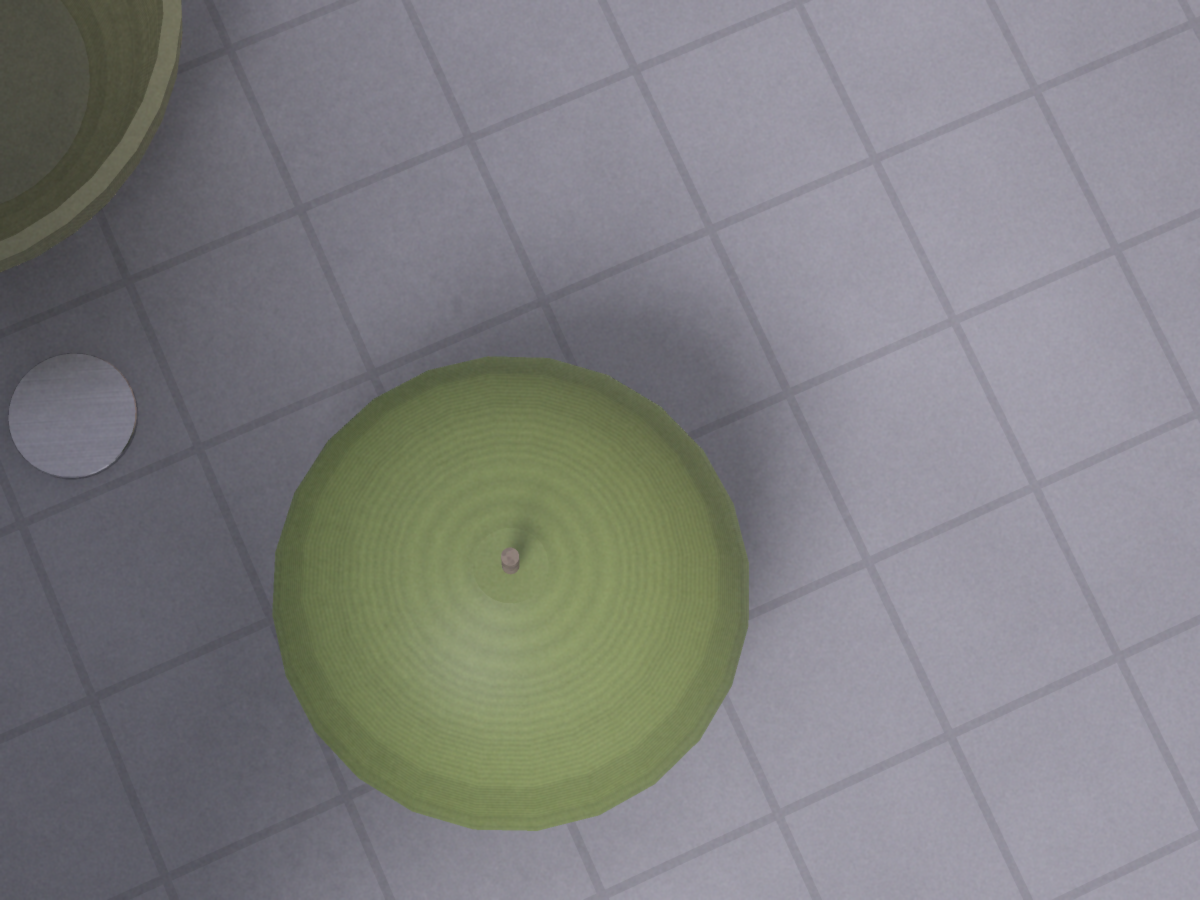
Tell me the distance between the coin at (73, 416) and the point at (435, 355). (in millimeters) Roughly is fine.
Answer: 65 millimeters.
How far off is the coin at (73, 416) from whoever took this picture in millimeters? Roughly is fine.
Answer: 356 millimeters.
am i right that the point at (227, 231) is further from camera than the point at (632, 642)
(Y/N)
Answer: Y.
